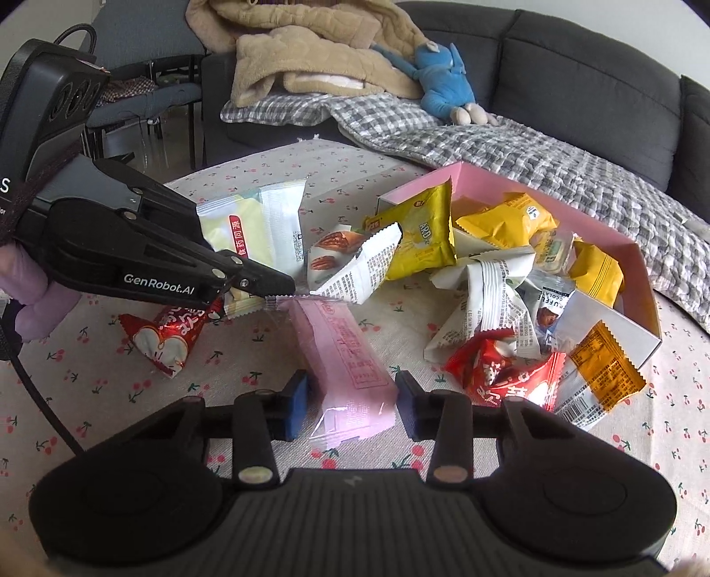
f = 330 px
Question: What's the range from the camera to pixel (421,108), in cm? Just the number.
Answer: 67.6

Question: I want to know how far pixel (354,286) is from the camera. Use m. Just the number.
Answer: 0.199

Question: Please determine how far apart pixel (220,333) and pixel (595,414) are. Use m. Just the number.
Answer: 0.235

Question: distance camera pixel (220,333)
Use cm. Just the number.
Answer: 20.6

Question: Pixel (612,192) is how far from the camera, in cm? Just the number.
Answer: 33.8

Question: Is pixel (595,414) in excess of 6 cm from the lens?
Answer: Yes

